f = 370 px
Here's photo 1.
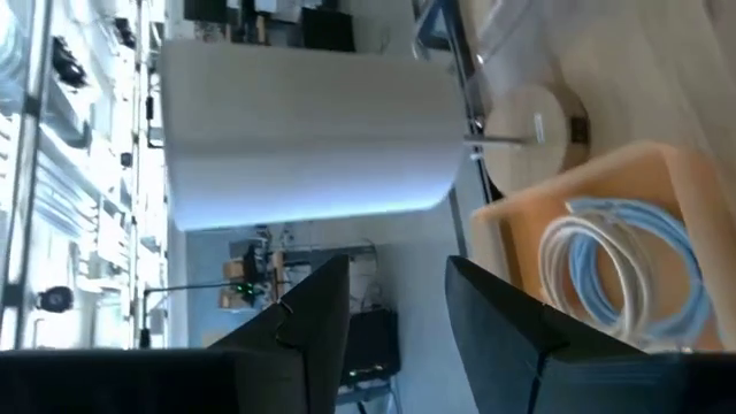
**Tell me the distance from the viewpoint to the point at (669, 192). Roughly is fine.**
327 millimetres

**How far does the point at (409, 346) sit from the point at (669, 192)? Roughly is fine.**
2601 millimetres

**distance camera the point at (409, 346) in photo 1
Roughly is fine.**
2724 millimetres

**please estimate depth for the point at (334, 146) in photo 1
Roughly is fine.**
287 millimetres

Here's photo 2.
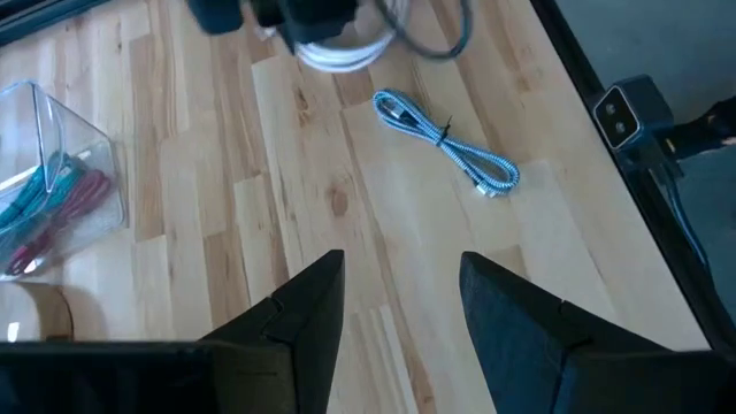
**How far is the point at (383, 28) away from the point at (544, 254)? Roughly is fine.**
298 millimetres

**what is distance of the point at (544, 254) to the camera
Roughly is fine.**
321 millimetres

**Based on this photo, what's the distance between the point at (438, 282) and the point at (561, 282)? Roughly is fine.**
103 millimetres

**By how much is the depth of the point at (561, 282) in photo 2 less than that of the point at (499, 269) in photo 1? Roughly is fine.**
196 millimetres

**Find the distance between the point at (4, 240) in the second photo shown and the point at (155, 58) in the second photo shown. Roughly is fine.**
281 millimetres

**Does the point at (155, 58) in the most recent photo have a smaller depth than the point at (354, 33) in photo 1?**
yes

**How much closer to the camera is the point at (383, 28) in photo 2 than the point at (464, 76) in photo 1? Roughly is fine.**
159 millimetres

